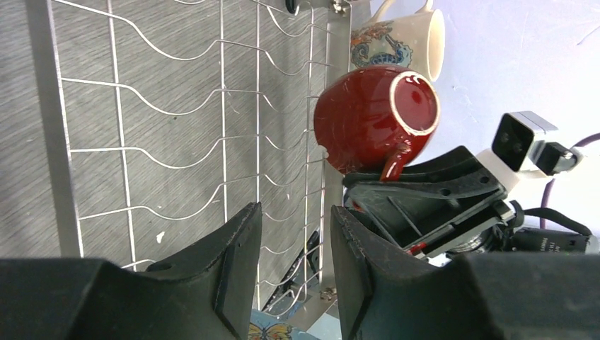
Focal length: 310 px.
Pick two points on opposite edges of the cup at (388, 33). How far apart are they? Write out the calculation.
Actual size ≈ 13.0 cm
Edges: (357, 29), (444, 42)
Size in pixels = sqrt((444 - 357)^2 + (42 - 29)^2) = 88 px
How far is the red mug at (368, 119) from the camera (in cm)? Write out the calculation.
Actual size ≈ 10.8 cm
Edges: (314, 110), (434, 130)
Size in pixels = sqrt((434 - 314)^2 + (130 - 110)^2) = 122 px
Depth = focal length * actual size / size in pixels = 310 * 10.8 / 122 = 27.4 cm
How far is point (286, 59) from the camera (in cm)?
37.5
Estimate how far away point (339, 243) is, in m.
0.107
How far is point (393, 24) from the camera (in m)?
0.419
